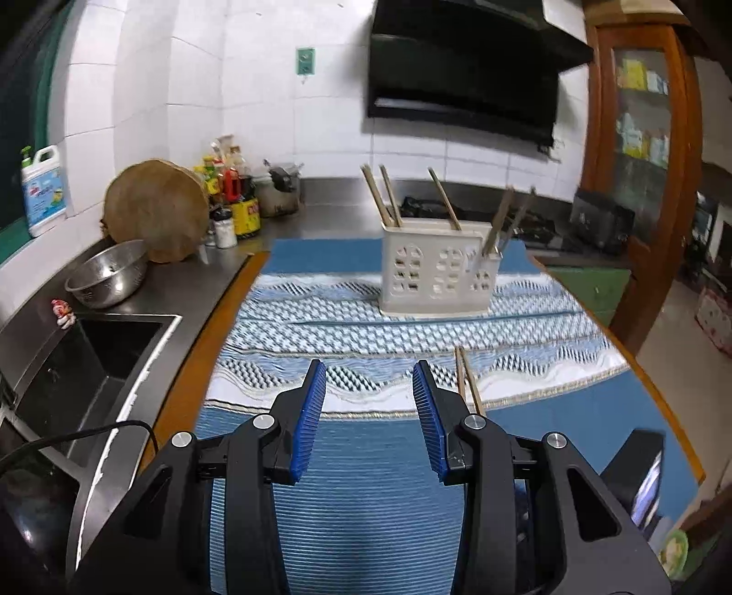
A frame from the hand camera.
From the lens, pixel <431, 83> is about 86 centimetres away.
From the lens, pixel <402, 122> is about 102 centimetres away.
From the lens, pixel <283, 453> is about 7 centimetres away.
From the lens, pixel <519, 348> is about 39 centimetres away.
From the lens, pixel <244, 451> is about 6 centimetres away.
